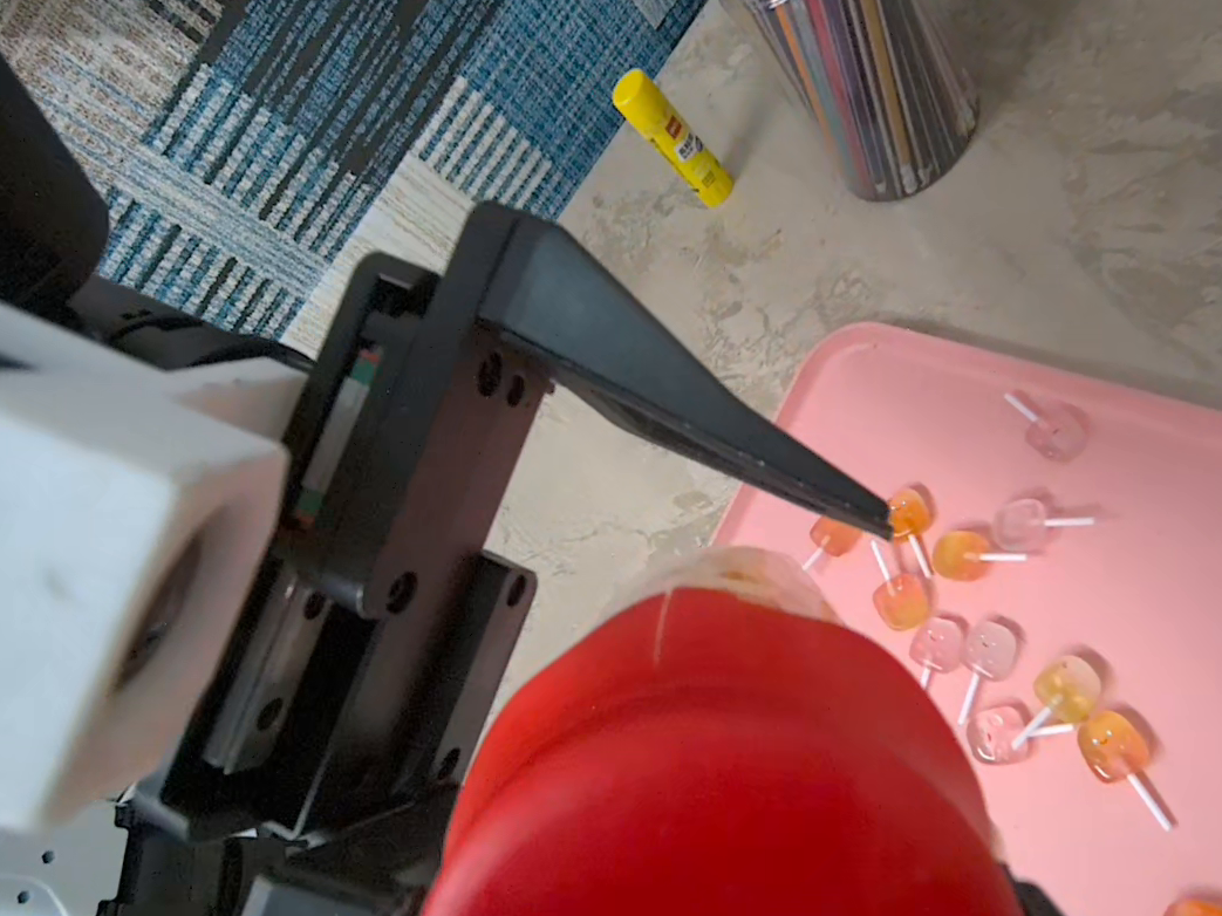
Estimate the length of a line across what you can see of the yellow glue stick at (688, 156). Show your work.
Physical size ≈ 9.9 cm
Edges: (621, 79), (726, 199)
Apparent size = √((726 − 621)² + (199 − 79)²) = 159 px
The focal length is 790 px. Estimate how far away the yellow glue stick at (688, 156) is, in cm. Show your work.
Distance from the camera = focal length × physical size / apparent size = 790 × 9.9 / 159 = 49.2 cm
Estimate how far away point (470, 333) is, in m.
0.139
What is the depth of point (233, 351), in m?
0.148
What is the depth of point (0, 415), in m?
0.062
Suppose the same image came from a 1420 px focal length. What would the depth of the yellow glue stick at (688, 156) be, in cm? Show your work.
Distance from the camera = focal length × physical size / apparent size = 1420 × 9.9 / 159 = 88.4 cm
